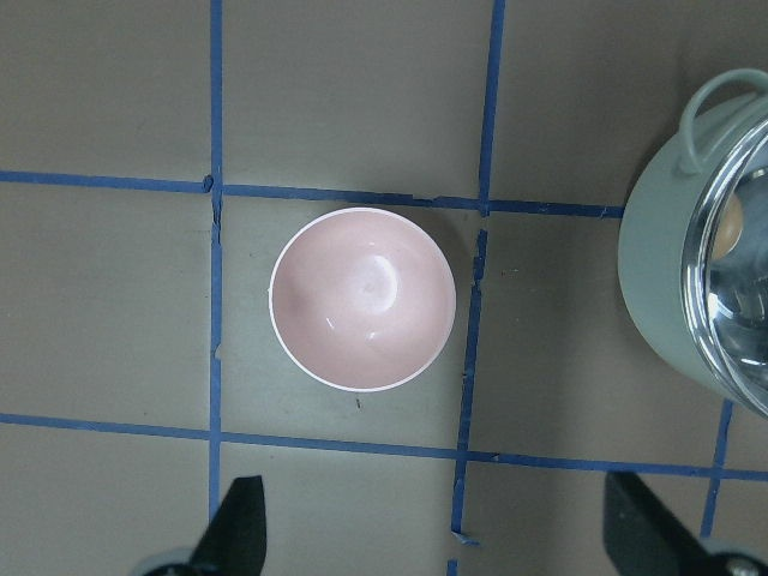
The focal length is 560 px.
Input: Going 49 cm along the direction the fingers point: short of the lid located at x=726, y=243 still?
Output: no
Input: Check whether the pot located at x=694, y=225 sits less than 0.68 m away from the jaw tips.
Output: yes
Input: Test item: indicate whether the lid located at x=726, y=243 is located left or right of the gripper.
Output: right
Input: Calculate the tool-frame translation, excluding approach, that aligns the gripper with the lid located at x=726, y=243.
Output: right by 25.7 cm, up by 6.5 cm
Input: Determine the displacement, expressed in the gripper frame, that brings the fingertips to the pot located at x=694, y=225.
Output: right by 19.0 cm, up by 7.8 cm, forward by 21.3 cm
